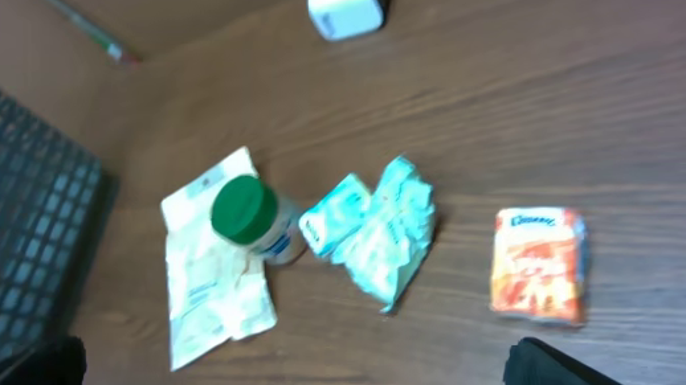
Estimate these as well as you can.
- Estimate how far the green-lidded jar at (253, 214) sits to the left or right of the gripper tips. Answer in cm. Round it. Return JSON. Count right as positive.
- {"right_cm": -5}
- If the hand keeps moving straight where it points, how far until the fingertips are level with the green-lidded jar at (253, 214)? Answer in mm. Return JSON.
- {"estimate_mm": 276}
